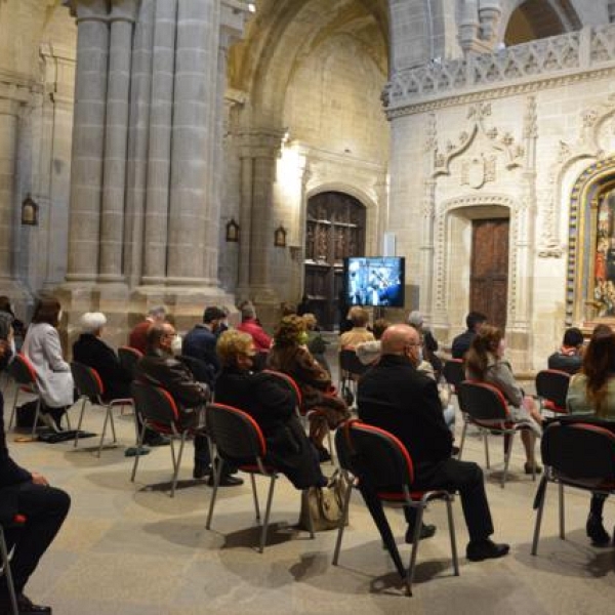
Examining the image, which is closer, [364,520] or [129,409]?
[364,520]

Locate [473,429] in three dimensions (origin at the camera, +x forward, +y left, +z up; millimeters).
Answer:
(8312, -1770, -1309)

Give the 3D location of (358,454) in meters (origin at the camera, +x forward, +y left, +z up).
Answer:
(3.94, -0.26, -0.75)

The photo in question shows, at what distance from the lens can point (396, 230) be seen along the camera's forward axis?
15.5 meters

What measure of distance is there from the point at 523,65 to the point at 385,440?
11324mm

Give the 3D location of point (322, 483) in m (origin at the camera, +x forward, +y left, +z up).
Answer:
(4.45, -0.08, -1.00)

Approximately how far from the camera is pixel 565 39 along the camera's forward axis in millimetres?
12914

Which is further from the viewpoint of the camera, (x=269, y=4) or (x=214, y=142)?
(x=269, y=4)

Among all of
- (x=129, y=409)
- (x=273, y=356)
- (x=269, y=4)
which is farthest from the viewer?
(x=269, y=4)

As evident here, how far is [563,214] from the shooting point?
519 inches

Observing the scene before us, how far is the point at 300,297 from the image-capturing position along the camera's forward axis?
21.8m

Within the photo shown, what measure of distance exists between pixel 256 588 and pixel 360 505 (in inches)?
64.8

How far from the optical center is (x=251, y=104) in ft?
68.5

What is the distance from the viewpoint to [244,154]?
68.3ft

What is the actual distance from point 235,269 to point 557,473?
17069mm

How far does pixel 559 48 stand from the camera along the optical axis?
13.0 m

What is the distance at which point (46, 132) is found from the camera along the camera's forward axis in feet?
57.1

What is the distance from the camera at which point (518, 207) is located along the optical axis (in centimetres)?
1362

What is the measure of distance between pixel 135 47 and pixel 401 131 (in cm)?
601

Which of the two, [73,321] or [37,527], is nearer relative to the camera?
[37,527]

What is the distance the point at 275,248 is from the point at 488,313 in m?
7.93

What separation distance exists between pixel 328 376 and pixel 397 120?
34.7 feet

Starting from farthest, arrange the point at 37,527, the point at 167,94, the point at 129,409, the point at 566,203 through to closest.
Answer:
the point at 566,203, the point at 167,94, the point at 129,409, the point at 37,527
